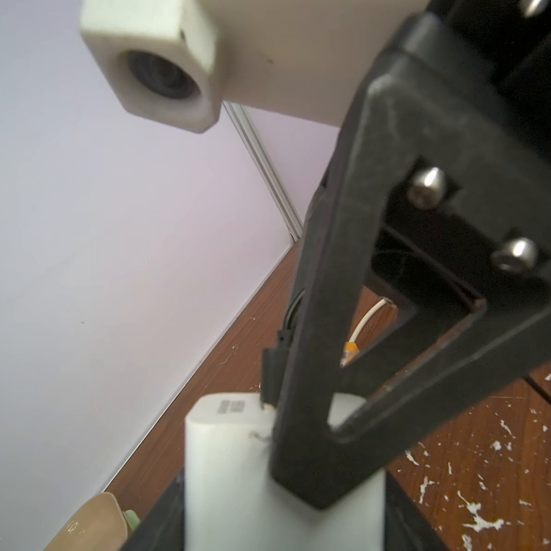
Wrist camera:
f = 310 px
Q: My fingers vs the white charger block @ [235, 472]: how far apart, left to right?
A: The left/right displacement of the white charger block @ [235, 472] relative to the tool tip is 0.4 inches to the left.
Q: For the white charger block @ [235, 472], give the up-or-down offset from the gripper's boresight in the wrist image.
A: The TCP, moving up or down in the tool frame to center on the white charger block @ [235, 472], needs to go 1.1 inches up.
